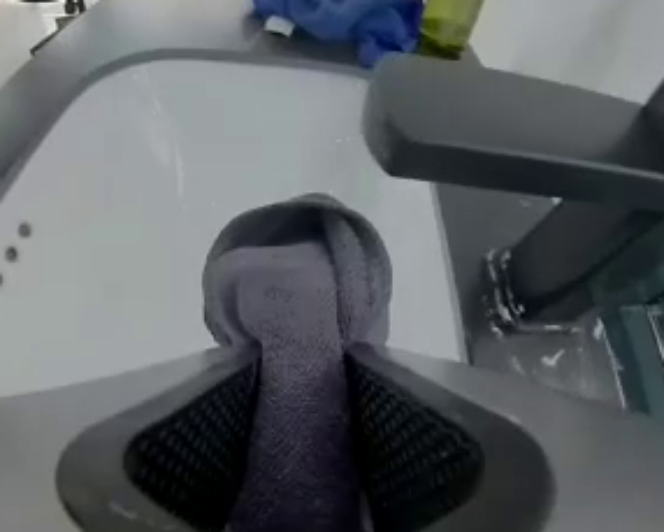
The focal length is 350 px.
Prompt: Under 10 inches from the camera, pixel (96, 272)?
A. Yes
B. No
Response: A

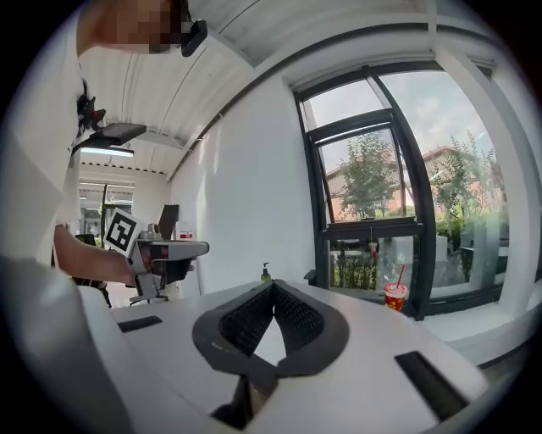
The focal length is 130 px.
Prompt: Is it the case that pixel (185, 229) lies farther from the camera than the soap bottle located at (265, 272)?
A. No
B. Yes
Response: B

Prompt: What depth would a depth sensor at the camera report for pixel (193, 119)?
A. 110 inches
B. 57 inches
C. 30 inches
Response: B

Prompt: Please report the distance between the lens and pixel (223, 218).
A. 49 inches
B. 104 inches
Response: A

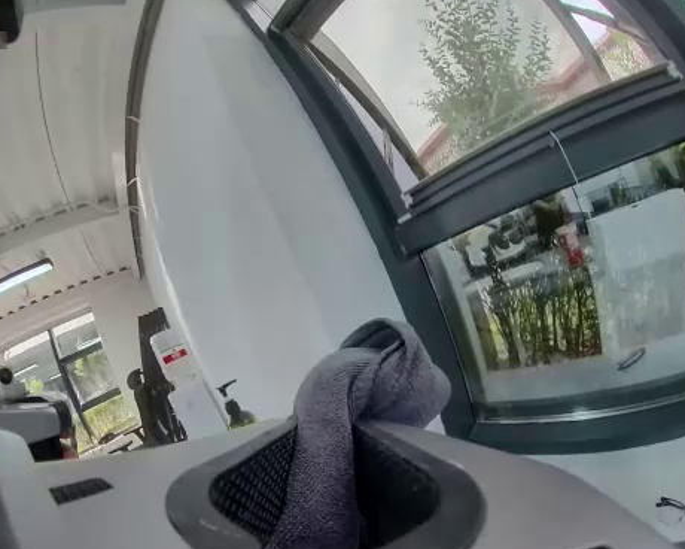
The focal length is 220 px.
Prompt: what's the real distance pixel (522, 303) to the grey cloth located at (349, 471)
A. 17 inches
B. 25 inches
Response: B

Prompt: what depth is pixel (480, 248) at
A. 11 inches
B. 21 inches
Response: B

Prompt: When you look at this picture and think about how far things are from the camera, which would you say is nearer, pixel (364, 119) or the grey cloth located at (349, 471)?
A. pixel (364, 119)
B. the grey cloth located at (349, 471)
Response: B

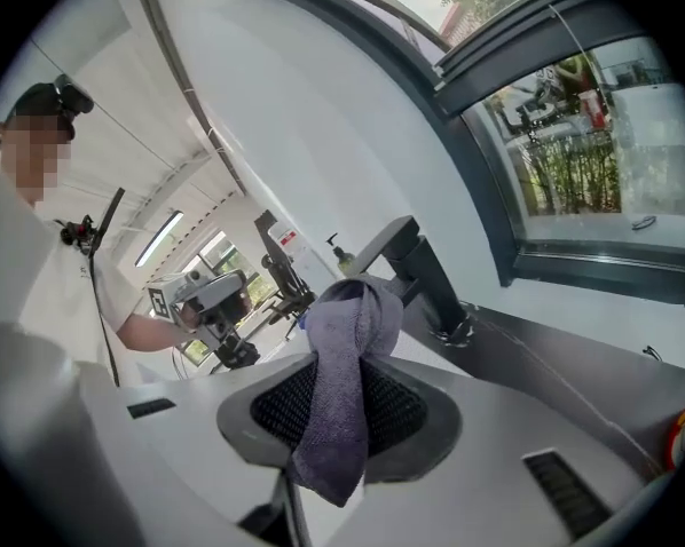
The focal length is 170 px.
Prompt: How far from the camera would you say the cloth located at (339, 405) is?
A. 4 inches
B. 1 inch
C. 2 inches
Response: A

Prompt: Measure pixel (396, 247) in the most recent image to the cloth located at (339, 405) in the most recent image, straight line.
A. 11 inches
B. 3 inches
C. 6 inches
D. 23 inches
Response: C

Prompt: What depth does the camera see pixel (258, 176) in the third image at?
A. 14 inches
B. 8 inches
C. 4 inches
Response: A

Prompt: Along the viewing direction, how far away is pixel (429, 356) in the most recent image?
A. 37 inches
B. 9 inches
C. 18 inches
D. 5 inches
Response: B

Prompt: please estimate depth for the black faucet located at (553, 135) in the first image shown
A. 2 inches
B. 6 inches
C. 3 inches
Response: C

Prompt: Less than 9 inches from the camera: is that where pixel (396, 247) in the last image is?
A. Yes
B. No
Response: A

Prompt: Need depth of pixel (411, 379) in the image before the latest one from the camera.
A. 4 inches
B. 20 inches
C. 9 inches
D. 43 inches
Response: A

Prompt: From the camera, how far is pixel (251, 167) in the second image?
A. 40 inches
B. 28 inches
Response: A

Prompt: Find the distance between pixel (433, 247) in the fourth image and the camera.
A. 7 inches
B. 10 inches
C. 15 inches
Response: C

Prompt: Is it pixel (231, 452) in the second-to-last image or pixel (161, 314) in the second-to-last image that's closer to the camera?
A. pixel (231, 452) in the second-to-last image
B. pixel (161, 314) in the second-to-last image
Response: A

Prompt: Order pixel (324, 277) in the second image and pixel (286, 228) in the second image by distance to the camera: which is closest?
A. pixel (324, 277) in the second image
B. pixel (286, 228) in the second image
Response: B

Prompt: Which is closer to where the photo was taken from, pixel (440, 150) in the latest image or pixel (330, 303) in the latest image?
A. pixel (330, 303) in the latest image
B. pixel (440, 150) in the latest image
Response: A

